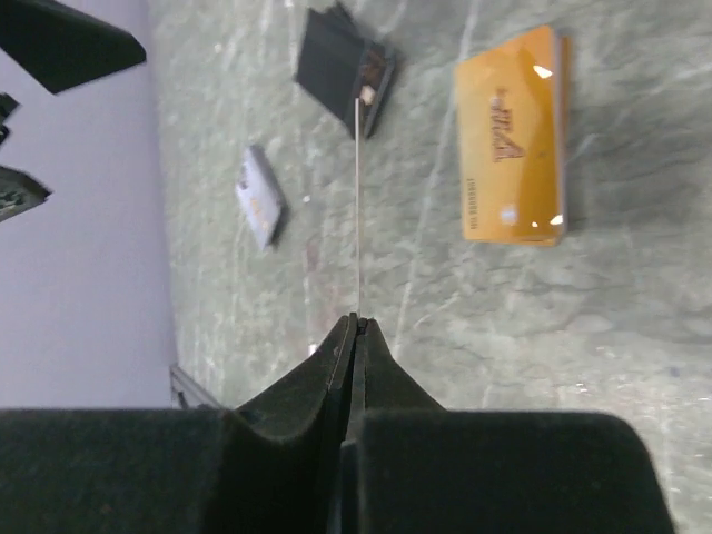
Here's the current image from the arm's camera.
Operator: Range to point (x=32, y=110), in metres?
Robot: 0.747 m.
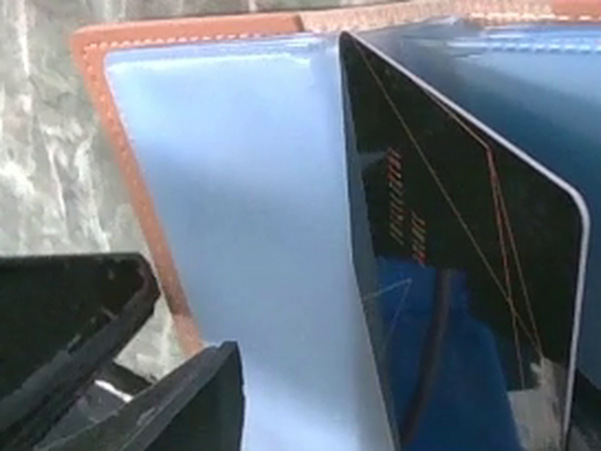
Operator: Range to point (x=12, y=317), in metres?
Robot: 0.191 m.
